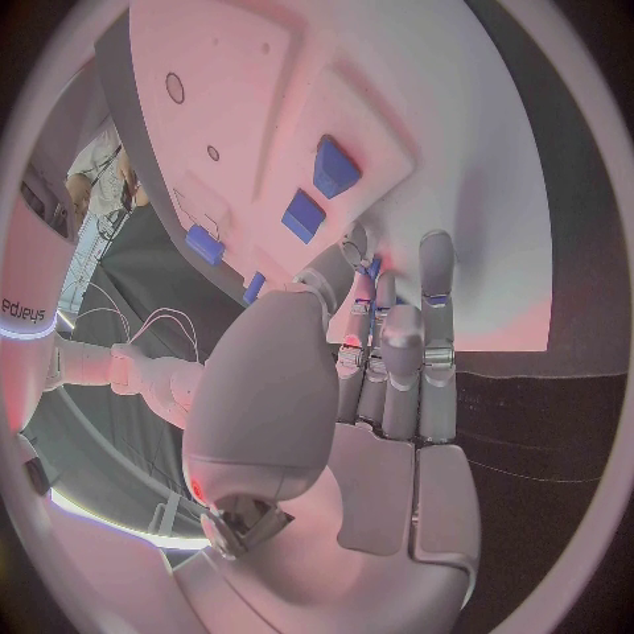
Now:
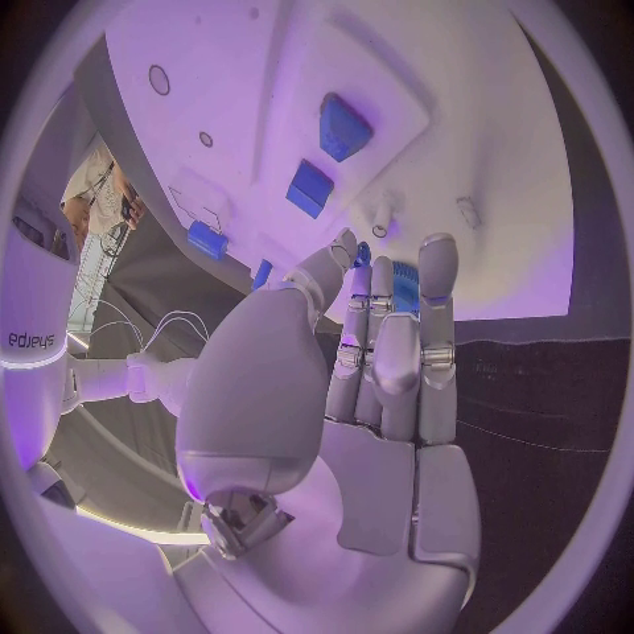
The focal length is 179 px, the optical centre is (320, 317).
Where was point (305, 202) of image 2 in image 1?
[298, 228]
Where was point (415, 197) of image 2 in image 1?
[399, 234]
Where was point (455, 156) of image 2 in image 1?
[437, 200]
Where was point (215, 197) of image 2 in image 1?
[217, 207]
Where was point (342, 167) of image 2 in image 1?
[333, 202]
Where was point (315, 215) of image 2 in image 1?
[306, 241]
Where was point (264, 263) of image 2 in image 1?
[258, 275]
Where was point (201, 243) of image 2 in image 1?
[198, 247]
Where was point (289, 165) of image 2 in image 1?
[287, 192]
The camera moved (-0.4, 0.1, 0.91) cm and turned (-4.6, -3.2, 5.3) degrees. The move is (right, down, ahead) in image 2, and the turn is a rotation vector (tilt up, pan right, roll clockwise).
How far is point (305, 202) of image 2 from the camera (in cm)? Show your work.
In image 1: (298, 228)
Lens distortion: too large to triangulate
Depth ≈ 9.1 cm
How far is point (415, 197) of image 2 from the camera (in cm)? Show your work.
In image 1: (399, 234)
Lens distortion: too large to triangulate
Depth ≈ 8.3 cm
